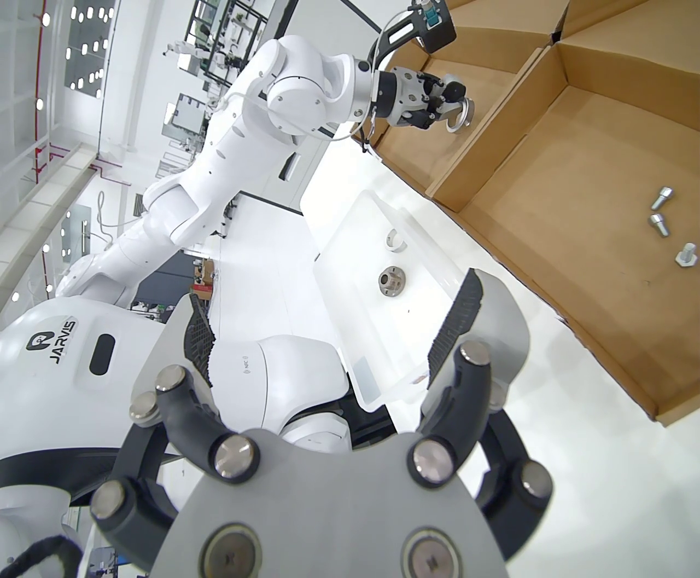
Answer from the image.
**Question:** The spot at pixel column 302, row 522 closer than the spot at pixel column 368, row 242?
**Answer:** yes

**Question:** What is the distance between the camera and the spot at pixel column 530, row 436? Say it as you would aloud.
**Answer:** ten inches

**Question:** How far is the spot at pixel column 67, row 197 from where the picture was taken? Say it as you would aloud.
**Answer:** one hundred ninety-three inches

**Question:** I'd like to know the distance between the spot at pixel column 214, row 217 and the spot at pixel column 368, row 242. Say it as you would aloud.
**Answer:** eleven inches

